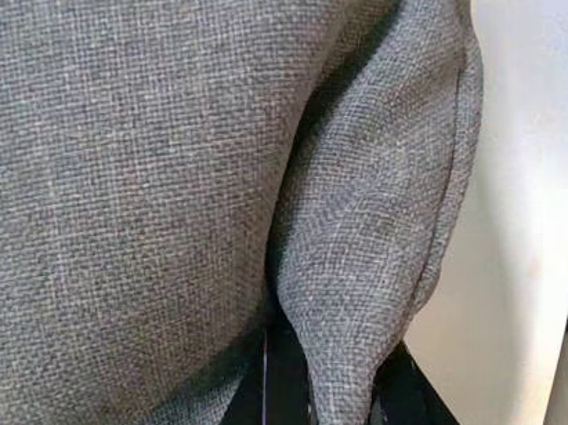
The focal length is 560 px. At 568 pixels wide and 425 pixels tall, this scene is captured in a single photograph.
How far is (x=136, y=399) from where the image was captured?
0.080 meters

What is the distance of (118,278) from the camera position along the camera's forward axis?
69mm

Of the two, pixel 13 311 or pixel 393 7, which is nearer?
pixel 13 311

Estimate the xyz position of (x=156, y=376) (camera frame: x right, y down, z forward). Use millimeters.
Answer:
(-18, 24, 80)

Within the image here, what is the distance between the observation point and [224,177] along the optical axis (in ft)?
0.236

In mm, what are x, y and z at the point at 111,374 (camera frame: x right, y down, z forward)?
(-23, 22, 73)

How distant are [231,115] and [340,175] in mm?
24

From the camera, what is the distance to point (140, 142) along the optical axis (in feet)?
0.226

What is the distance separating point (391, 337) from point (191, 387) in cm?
3.3

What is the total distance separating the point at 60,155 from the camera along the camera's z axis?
2.69 inches

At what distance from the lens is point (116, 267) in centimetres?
6.9

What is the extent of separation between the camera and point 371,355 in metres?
0.077

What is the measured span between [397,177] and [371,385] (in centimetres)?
3.3

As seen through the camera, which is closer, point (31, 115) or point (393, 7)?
point (31, 115)

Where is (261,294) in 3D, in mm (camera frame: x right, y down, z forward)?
(-4, 13, 89)

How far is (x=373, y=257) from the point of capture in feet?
0.271

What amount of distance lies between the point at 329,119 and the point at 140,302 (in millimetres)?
40

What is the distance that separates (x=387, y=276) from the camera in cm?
8.2
